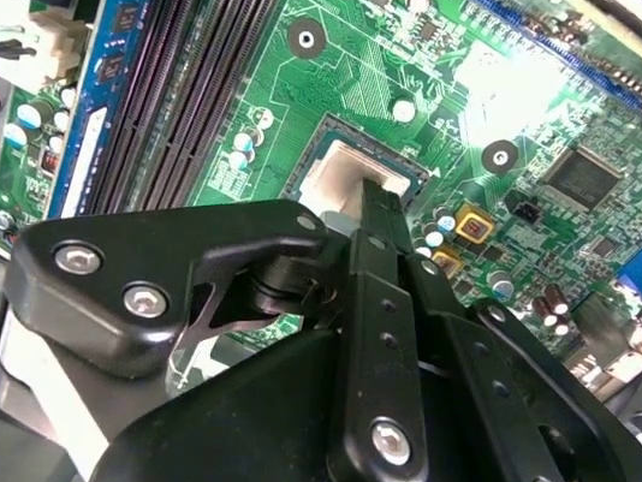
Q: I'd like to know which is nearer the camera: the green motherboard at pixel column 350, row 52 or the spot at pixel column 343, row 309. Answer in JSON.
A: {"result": "spot at pixel column 343, row 309"}
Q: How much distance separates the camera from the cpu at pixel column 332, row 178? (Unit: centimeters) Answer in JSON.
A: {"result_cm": 16.6}
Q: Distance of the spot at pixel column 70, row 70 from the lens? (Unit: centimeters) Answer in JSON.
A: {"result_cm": 14.8}
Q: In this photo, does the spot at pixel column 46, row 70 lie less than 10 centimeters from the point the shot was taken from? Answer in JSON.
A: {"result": false}
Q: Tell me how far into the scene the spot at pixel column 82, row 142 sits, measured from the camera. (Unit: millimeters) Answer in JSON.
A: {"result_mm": 146}
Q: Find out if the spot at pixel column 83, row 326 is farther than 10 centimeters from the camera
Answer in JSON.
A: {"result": false}
